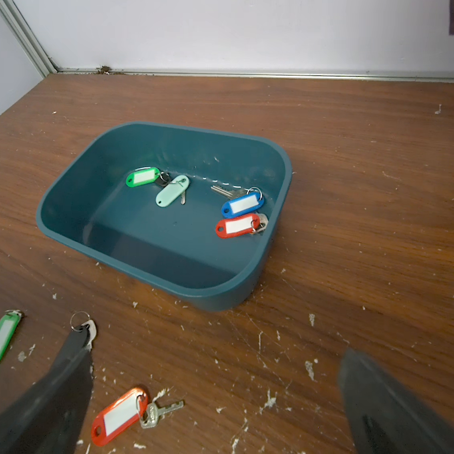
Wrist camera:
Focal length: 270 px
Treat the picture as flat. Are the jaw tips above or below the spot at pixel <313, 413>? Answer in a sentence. The jaw tips appear above the spot at pixel <313, 413> in the picture.
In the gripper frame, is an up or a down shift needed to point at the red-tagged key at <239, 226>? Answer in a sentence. Move down.
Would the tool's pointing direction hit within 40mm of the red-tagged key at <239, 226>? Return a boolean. false
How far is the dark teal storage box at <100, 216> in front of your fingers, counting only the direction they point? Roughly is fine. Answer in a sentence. That'd be 254mm.
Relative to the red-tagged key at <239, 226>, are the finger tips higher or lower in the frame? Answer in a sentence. In the frame, the finger tips appear lower than the red-tagged key at <239, 226>.
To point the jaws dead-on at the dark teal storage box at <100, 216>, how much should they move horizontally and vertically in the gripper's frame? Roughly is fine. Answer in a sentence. Move 138mm left and 73mm down.
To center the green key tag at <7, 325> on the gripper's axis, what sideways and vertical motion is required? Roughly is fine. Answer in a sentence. The gripper should go 215mm left and 142mm down.
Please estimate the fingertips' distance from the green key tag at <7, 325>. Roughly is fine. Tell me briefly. Looks like 297mm.
